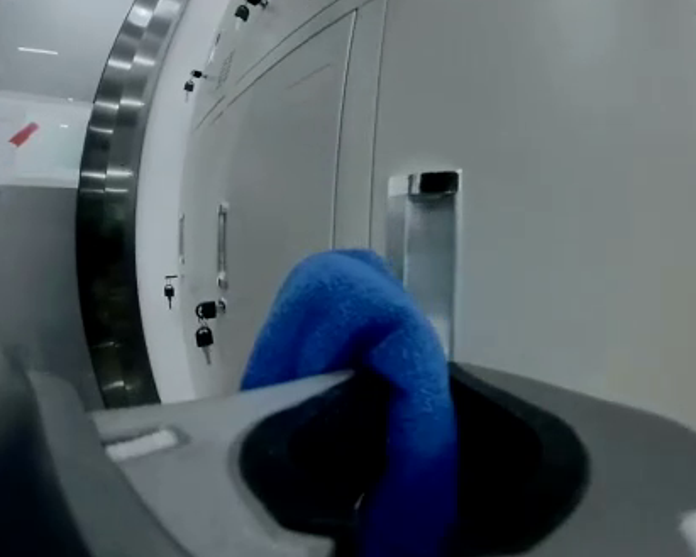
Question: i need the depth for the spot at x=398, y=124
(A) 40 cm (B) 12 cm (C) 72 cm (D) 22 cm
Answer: (B)

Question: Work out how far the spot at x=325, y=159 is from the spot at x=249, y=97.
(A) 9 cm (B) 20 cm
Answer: (B)

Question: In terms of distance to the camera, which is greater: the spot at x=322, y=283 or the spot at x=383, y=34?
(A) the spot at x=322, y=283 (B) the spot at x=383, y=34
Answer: (B)

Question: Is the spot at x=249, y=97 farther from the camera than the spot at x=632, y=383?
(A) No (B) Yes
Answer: (B)

